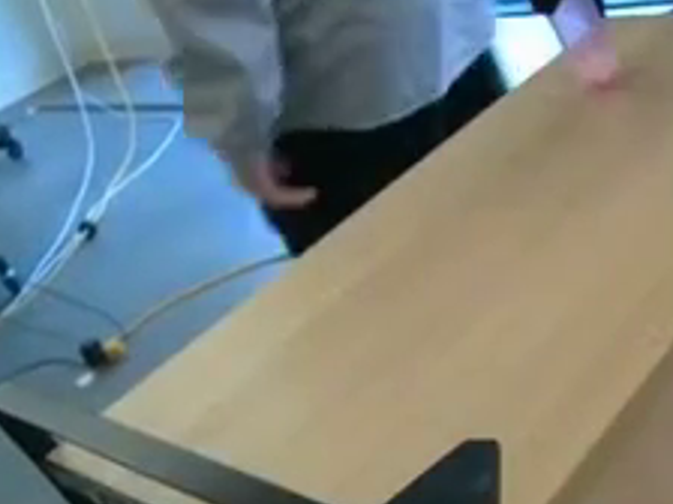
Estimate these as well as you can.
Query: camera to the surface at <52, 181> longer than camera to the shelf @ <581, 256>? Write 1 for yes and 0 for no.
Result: 1
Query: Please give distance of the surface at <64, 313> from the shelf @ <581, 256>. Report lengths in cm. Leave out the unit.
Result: 288.2
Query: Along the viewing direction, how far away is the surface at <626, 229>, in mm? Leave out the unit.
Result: 359
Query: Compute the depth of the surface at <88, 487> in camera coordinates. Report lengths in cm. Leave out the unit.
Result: 35.8
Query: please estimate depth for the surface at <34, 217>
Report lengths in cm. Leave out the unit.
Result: 394.0
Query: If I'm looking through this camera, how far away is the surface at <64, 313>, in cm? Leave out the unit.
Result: 309.3
